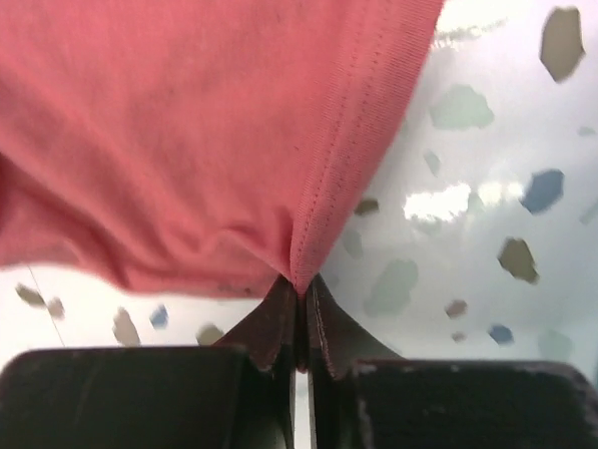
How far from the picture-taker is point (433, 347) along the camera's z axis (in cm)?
15.5

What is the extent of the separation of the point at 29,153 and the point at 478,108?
16.1 cm

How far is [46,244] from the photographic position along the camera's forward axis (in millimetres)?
157

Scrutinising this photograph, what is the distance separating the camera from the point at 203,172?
144 millimetres

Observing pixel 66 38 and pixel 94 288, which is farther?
pixel 94 288

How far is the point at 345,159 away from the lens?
129mm

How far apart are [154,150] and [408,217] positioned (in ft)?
0.310

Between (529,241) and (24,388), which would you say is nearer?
(24,388)

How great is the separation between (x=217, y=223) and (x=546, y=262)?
4.73 inches

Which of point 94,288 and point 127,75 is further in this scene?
point 94,288

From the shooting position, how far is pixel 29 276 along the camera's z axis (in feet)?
0.568

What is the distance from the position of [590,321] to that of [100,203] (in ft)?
0.620

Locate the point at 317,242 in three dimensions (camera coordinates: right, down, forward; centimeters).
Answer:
(0.6, 0.6, 13.9)

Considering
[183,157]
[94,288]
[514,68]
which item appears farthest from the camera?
[94,288]

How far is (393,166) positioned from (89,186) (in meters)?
0.113

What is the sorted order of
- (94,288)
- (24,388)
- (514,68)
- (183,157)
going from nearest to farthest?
(24,388), (514,68), (183,157), (94,288)

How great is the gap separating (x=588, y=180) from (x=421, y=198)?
0.054 meters

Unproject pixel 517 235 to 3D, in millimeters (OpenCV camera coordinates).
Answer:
(77, 4, 137)

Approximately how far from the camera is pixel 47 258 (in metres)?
0.162

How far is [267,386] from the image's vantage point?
4.5 centimetres

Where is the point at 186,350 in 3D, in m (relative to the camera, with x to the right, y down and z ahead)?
(-0.010, 0.011, 0.034)

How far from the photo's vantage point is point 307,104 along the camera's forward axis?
0.133 m

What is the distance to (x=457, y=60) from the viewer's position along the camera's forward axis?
0.406 ft
